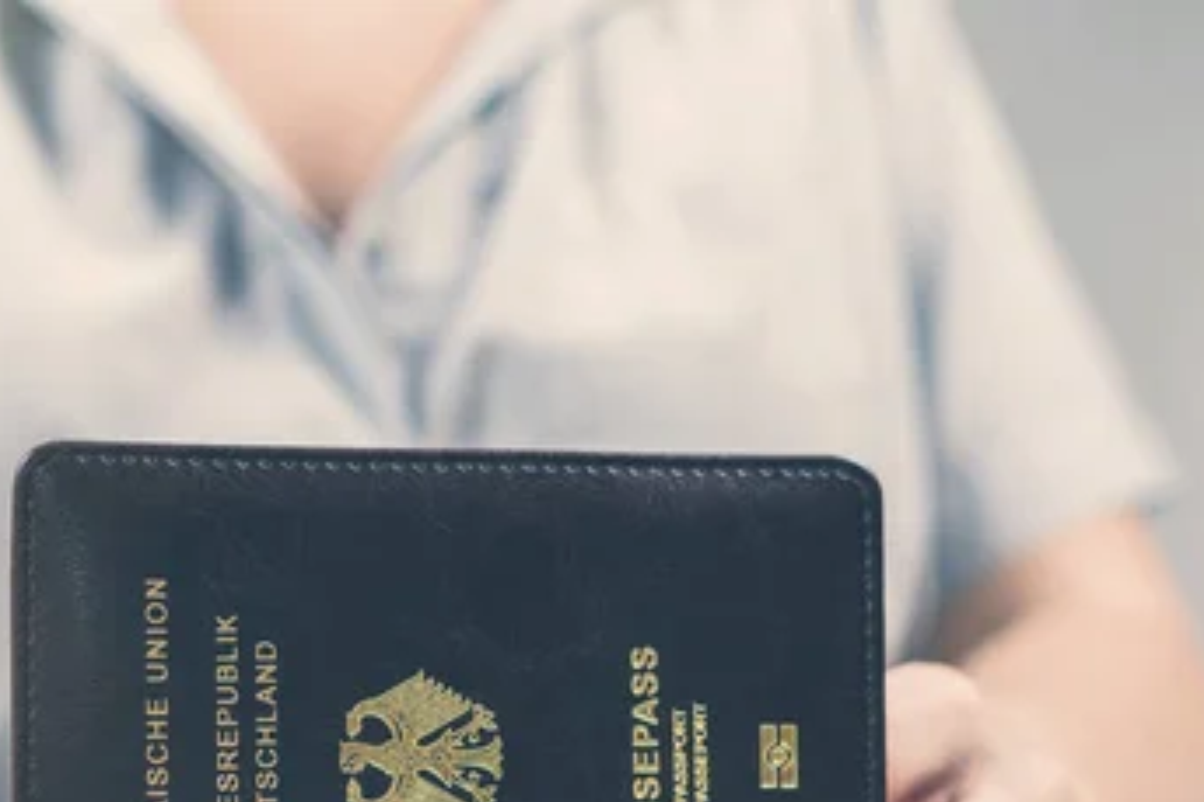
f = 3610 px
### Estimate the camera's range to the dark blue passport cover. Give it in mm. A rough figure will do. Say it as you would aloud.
Five hundred ninety-five millimetres

